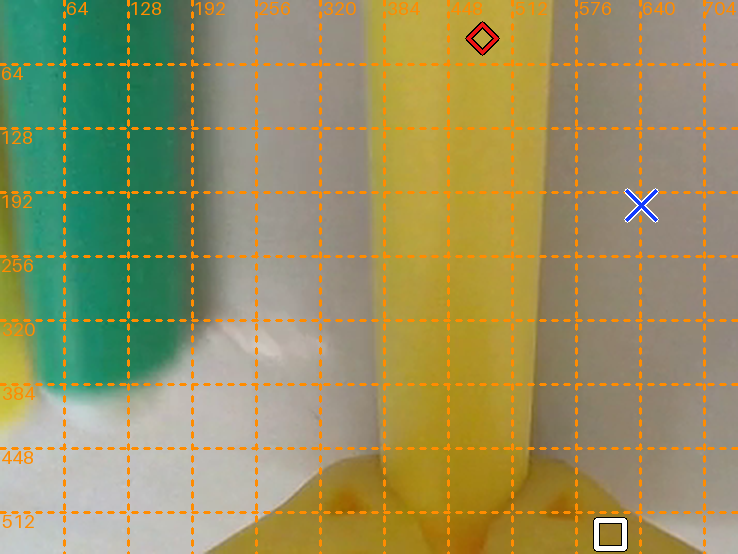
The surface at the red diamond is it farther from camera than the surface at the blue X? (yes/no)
no
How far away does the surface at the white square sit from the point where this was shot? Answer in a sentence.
In camera coordinates, the surface at the white square has a depth of 7.5 centimetres.
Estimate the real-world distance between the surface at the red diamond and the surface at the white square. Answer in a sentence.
In the real scene, the surface at the red diamond and the surface at the white square are separated by 4.6 centimetres, point to point.
